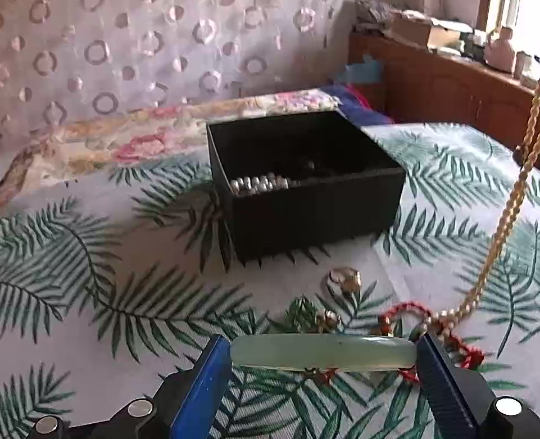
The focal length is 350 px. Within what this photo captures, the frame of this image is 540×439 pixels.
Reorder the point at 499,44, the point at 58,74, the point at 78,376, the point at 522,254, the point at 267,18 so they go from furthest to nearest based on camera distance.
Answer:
the point at 267,18, the point at 58,74, the point at 499,44, the point at 522,254, the point at 78,376

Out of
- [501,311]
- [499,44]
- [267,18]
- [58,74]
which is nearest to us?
[501,311]

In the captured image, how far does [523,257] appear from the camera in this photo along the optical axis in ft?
0.772

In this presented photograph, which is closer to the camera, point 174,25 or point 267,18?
point 174,25

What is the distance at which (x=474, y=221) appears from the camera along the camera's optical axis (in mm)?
274

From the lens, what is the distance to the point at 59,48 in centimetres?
153.2

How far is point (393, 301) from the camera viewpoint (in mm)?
210

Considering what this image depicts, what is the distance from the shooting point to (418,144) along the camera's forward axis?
40.1cm

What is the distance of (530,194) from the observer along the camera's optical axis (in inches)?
12.44

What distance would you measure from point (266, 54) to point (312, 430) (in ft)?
7.092

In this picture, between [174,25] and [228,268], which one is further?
[174,25]

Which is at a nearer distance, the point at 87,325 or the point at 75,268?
the point at 87,325

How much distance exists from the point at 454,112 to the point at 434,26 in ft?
1.608

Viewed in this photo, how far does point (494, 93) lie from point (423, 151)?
47.36 inches

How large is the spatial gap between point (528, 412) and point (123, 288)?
0.238 m

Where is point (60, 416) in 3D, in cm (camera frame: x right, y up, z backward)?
(-12.7, -10.6, -14.8)

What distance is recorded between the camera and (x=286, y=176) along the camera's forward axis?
12.84 inches

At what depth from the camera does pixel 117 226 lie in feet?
0.929

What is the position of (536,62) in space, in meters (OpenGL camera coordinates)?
(1.239, 0.820, -1.183)

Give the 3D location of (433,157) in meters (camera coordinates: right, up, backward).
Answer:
(0.191, 0.077, -0.374)

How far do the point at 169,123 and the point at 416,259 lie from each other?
1205 millimetres

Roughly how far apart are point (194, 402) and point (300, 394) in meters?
0.102

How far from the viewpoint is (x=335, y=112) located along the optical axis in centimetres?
32.4
